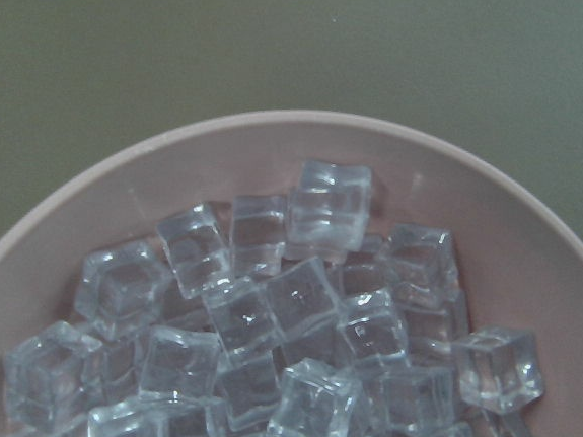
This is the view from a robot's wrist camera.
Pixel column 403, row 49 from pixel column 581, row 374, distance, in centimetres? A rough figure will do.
17 centimetres
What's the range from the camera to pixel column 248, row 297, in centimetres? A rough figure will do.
16 centimetres
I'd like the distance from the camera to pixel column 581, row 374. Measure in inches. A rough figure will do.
6 inches
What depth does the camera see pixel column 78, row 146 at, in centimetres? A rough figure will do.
22 centimetres
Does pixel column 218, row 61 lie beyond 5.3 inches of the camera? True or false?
true
